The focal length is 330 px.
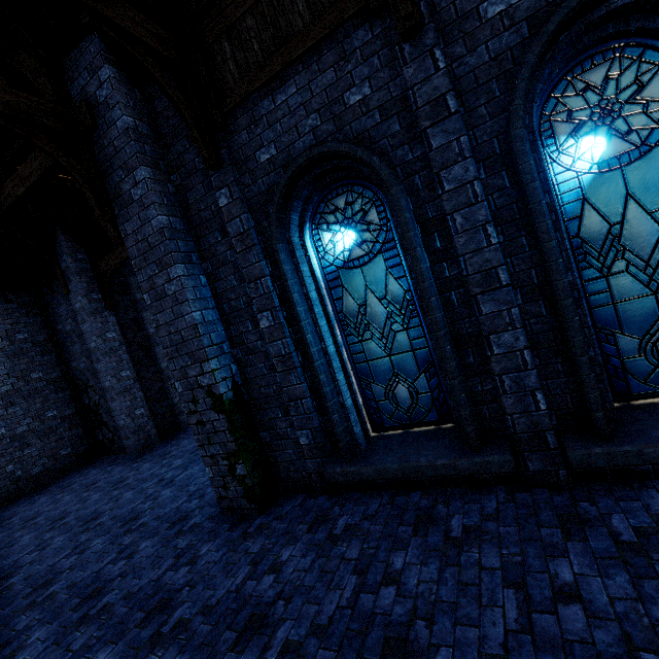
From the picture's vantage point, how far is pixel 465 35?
11.3 feet

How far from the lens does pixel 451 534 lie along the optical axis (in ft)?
11.9

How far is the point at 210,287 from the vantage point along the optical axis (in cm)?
549

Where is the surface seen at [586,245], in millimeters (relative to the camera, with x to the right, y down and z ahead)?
(2848, -930, 3652)

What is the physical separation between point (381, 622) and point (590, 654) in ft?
5.01

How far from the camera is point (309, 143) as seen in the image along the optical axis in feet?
14.2

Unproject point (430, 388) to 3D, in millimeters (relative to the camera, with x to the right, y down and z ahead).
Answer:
(1438, 839, 4672)

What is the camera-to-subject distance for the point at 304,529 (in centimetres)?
455

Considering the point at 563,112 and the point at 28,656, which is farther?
the point at 28,656

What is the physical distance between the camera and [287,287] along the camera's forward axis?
4.55 metres

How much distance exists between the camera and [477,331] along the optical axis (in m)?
3.92

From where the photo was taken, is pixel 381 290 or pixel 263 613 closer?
pixel 263 613

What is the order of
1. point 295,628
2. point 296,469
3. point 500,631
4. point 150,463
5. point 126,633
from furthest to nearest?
1. point 150,463
2. point 296,469
3. point 126,633
4. point 295,628
5. point 500,631

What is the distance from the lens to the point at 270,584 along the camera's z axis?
12.4 feet

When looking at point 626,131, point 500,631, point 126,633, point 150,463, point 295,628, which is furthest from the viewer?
point 150,463

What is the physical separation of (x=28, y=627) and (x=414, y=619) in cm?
522

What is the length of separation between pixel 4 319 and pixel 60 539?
9441 mm

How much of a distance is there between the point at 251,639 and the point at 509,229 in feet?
16.1

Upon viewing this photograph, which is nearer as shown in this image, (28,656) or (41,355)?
(28,656)

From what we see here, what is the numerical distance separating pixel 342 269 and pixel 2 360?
13.8 metres

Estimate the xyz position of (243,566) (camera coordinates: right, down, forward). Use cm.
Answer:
(-110, 303, 421)

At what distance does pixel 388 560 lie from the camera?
3561mm

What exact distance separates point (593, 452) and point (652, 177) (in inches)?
112
